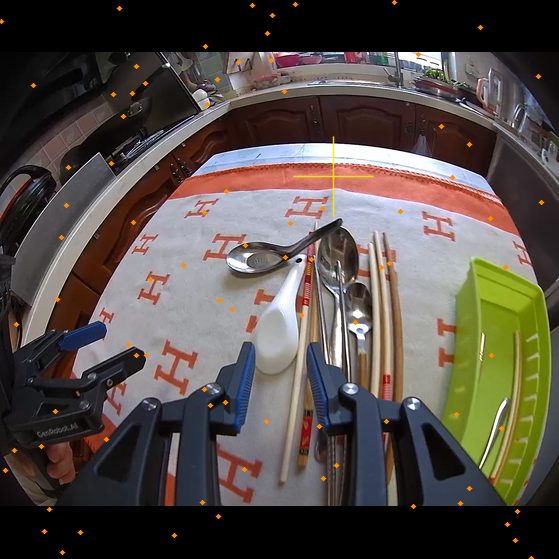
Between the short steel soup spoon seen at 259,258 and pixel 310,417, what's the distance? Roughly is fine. Around 0.16 m.
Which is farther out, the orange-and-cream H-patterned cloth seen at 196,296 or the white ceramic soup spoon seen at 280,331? The orange-and-cream H-patterned cloth sits farther back.
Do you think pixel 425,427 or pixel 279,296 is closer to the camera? Should be pixel 425,427.
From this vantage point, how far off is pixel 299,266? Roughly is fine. Maybe 0.21 m.
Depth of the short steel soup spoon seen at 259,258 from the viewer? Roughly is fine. Approximately 0.22 m.
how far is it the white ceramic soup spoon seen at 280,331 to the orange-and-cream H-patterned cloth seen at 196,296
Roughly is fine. Close to 0.11 m.
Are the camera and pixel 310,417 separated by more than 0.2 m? no
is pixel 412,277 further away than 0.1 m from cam yes
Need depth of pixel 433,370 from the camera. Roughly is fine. That's 0.13 m.
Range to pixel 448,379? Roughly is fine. The depth is 0.13 m.
